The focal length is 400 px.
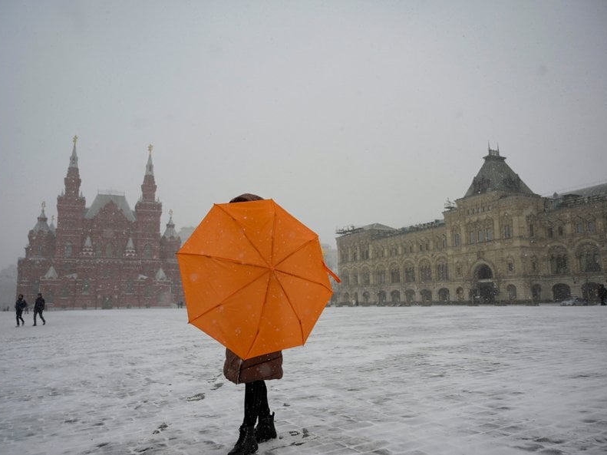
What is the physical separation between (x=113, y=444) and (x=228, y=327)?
174 cm

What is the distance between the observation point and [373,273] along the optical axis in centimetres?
6713

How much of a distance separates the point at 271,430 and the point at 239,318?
4.32 ft

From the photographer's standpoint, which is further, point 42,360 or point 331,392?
point 42,360

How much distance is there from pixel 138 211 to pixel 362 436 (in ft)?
234

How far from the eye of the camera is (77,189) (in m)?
66.1

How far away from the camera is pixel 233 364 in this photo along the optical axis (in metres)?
3.38

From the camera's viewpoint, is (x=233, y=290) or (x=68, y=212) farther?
(x=68, y=212)

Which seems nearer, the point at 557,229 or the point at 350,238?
the point at 557,229

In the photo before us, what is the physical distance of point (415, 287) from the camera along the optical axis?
194 ft

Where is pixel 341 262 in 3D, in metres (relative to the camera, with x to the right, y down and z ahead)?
(6.86, 6.40, 74.24)

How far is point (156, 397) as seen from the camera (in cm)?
524

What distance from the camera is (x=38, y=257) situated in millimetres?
62367

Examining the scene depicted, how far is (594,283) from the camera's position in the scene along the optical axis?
41317 millimetres

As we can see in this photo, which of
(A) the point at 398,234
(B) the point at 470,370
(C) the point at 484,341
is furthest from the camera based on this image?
(A) the point at 398,234

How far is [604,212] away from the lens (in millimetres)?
41415

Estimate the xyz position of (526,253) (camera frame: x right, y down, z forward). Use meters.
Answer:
(24.81, 2.93, 45.47)

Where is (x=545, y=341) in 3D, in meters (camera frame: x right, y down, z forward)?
(5.73, 2.70, 9.72)

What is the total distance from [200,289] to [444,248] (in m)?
56.0

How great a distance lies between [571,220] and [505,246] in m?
6.95

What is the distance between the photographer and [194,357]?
29.2ft

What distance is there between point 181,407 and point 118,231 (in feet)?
226

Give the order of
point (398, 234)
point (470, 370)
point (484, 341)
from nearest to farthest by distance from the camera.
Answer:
point (470, 370) < point (484, 341) < point (398, 234)
